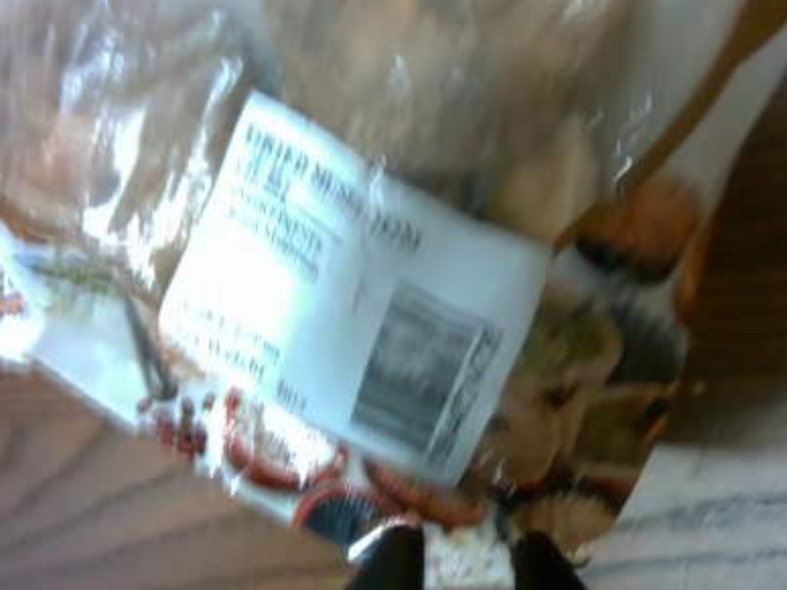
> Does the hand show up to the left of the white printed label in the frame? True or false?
false
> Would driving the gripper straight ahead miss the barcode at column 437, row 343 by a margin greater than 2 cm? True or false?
true
